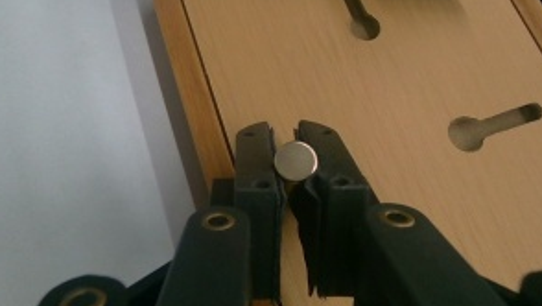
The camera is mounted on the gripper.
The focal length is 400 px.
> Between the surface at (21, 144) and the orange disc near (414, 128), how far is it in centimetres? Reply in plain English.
I can't find the orange disc in this picture.
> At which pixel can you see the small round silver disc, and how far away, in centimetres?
(295, 159), 8.1 cm
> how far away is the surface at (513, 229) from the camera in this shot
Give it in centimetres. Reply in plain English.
It's about 9.8 cm away.
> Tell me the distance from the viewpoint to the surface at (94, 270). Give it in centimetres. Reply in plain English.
It's roughly 9.4 cm from the lens.
